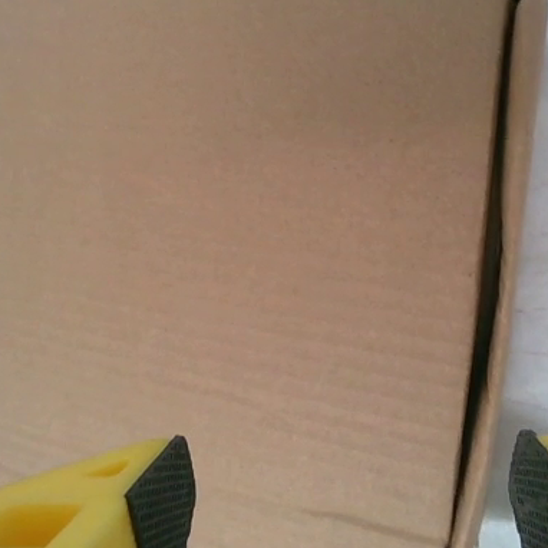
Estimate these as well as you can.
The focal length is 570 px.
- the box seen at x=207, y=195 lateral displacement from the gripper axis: Left 45 mm.
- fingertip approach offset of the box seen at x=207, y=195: 100 mm.
